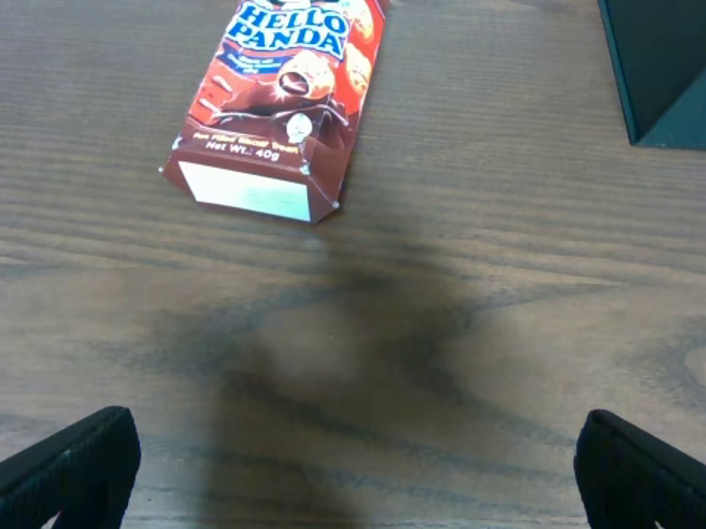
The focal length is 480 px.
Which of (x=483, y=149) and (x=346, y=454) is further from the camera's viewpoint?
(x=483, y=149)

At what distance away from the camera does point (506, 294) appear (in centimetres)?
21.5

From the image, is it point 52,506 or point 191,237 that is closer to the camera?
point 52,506

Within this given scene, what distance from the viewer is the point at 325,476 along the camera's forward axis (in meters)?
0.18

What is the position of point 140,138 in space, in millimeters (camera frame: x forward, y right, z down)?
(240, -107, -63)

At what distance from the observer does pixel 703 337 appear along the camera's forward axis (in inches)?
8.30

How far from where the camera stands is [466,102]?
258mm

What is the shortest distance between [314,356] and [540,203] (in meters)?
0.13

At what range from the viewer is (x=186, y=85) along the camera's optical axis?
0.25 meters

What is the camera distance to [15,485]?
64 millimetres

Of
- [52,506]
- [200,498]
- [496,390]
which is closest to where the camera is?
[52,506]

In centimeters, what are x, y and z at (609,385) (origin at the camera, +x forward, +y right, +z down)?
(20.0, 10.9, 5.1)

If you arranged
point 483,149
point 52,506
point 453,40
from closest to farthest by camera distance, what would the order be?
1. point 52,506
2. point 483,149
3. point 453,40

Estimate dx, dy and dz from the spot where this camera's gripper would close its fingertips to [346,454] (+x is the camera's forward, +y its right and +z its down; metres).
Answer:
(0.090, -0.002, 0.040)

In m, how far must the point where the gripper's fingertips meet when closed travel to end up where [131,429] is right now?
0.04

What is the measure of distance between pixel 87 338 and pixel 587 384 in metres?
0.21

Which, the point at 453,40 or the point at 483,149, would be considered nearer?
the point at 483,149

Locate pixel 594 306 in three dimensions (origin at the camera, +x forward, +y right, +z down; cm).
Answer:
(21.4, 10.9, 1.9)

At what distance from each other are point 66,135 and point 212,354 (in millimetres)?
139

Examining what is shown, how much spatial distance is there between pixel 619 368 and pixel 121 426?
0.20 m

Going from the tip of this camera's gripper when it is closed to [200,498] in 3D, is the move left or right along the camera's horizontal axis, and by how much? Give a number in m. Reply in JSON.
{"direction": "left", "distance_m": 0.056}

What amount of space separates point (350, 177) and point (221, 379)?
0.11 m

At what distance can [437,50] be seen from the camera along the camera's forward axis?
273mm

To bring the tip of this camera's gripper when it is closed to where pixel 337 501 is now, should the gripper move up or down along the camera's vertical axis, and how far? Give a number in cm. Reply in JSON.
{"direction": "down", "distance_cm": 5.6}

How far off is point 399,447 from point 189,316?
0.10 m

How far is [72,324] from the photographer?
0.20 meters

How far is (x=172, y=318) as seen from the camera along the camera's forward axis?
0.669 feet
